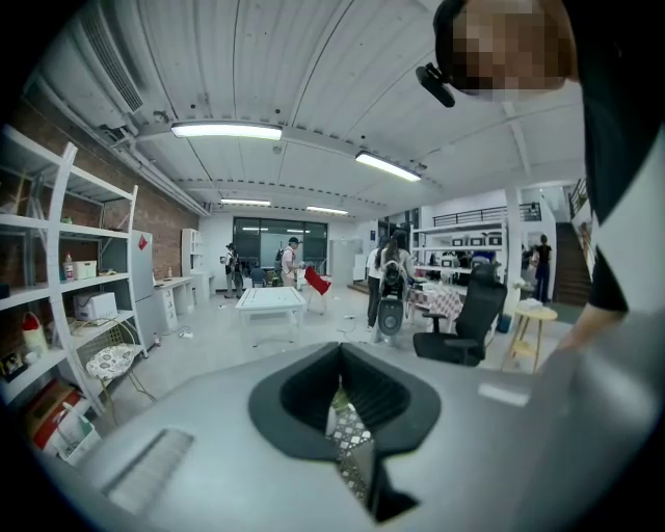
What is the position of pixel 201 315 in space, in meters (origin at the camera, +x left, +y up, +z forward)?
(2.769, -1.017, 2.544)

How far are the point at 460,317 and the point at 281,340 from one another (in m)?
2.216

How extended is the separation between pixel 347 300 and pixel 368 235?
8.516ft

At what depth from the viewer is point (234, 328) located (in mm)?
2233

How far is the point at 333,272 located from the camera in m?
5.340

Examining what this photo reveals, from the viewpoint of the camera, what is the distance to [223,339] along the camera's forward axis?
1.883 meters

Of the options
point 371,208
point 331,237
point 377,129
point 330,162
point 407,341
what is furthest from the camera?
point 331,237

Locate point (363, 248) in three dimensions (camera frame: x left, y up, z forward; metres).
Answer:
(-0.950, 0.605, 5.504)

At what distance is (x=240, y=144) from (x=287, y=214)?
2996 mm

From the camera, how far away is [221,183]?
2836mm

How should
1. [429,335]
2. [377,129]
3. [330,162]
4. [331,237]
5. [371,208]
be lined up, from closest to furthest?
[429,335]
[377,129]
[330,162]
[371,208]
[331,237]

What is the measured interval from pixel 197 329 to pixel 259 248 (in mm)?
3154

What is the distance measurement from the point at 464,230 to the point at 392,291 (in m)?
2.401

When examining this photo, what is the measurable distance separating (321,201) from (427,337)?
12.703ft

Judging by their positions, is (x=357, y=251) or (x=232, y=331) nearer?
(x=232, y=331)

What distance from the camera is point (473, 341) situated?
76.3 cm

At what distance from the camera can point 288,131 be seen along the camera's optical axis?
157.2 centimetres

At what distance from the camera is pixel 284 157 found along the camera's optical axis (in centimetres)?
228.5

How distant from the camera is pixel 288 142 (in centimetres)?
192.4

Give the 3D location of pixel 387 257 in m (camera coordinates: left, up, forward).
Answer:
(-0.606, 0.104, 1.826)

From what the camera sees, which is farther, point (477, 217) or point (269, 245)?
point (477, 217)

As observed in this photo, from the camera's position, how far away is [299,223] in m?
4.978

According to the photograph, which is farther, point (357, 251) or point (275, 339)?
point (357, 251)
